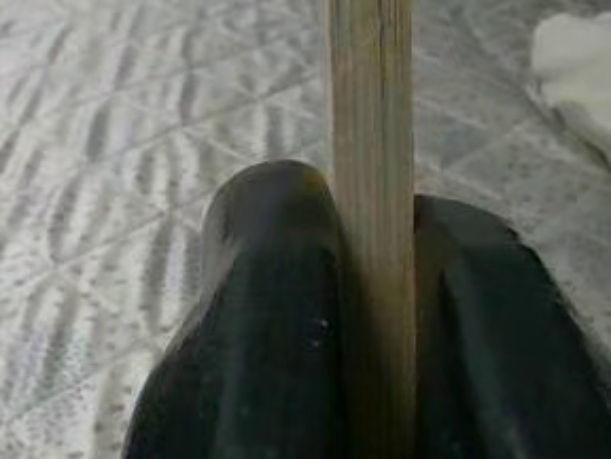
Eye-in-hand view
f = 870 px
* **the spot at (7, 58) depth (from camera):** 854 mm
* **3D distance between the spot at (399, 54) and the spot at (47, 251):** 549 mm
* **the spot at (559, 54) depth value:** 765 mm
* **depth difference (the spot at (603, 304) farther than the spot at (399, 54)):** 495 mm
* **3D distance between the spot at (529, 145) and the spot at (7, 58):** 517 mm
* **nearest to cam (the spot at (522, 185)|the spot at (47, 251)):** The spot at (47, 251)
* **dist the spot at (522, 185) to the spot at (559, 54):** 153 mm
